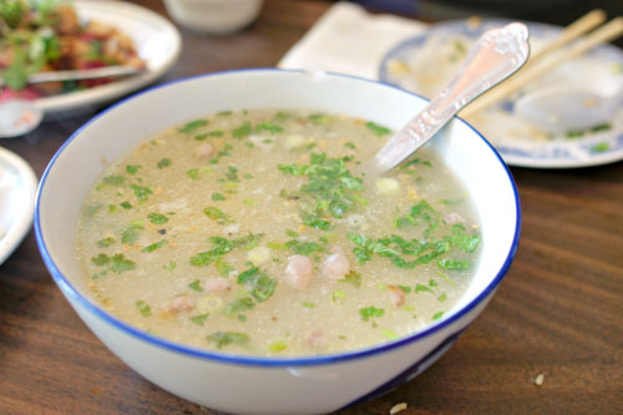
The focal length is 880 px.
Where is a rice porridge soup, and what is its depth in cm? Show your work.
Location: (275, 237)
Edge pixels: (81, 229), (477, 241)
Apparent size = √((477 - 81)² + (241 - 229)²) = 396 px
Physical size ≈ 19.8 cm
Depth = focal length · physical size / apparent size = 880 · 19.8 / 396 = 44.0 cm
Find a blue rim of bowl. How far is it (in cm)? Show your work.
Location: (254, 359)
Edge pixels: (38, 243), (501, 277)
Apparent size = √((501 - 38)² + (277 - 243)²) = 464 px
Physical size ≈ 19.1 cm
Depth = focal length · physical size / apparent size = 880 · 19.1 / 464 = 36.2 cm
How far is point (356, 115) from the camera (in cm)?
53.9
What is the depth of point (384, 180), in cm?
48.7
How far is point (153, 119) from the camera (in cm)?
50.8
